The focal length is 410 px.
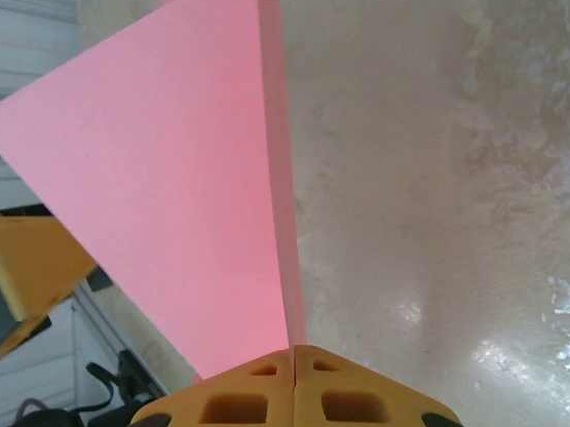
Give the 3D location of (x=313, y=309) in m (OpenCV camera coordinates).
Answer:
(0.018, 0.059, 0.246)

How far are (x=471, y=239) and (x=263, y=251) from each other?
10.5cm

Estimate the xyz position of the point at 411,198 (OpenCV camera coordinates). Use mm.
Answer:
(59, -7, 188)

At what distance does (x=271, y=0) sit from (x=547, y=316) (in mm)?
148

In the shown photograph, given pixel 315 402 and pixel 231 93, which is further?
pixel 231 93

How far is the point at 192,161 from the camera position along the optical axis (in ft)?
0.35

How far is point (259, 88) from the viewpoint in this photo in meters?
0.10

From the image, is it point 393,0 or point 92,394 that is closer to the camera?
point 393,0

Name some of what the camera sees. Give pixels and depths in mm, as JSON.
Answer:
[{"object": "plane", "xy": [174, 182], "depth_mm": 112}]

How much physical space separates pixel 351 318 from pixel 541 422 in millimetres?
97

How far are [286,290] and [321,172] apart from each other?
0.13 meters

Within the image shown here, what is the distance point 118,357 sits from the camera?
50.9cm

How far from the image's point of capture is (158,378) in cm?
44.6

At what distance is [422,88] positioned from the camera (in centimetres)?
17.8

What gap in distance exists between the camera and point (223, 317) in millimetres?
120

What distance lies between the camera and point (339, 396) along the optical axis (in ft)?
0.23

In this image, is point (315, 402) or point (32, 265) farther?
point (32, 265)

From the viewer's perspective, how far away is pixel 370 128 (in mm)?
201
